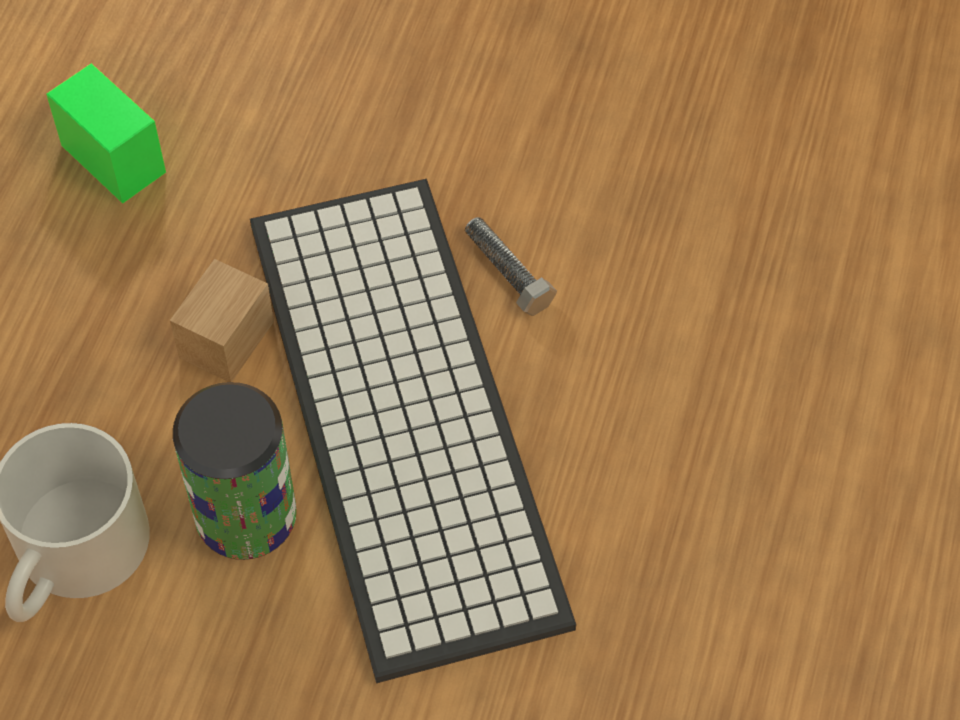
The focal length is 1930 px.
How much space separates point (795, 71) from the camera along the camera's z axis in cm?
145.0

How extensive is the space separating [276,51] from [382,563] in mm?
441

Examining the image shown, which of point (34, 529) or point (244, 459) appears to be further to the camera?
point (34, 529)

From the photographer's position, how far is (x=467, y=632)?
3.932 ft

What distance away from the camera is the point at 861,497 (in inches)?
49.90

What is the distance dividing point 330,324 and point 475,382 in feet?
0.360

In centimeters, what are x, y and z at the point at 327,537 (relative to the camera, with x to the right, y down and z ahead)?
(-9.9, 11.5, 125.0)

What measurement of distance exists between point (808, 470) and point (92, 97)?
22.03 inches

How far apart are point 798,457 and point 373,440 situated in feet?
0.928

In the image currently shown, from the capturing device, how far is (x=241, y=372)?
1.312 meters

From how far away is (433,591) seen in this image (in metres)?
1.212

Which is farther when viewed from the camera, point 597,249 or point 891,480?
point 597,249

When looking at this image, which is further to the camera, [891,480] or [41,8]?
[41,8]

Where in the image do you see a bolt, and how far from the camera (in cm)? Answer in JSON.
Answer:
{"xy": [511, 268], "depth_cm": 133.5}

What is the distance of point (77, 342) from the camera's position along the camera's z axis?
1.324 metres

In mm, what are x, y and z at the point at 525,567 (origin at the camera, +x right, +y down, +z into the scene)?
(29, 132, 1221)

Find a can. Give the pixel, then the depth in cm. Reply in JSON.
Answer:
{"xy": [236, 469], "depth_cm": 113.8}

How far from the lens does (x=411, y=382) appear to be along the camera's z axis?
4.232 feet

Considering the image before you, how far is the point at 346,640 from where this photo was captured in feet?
3.980
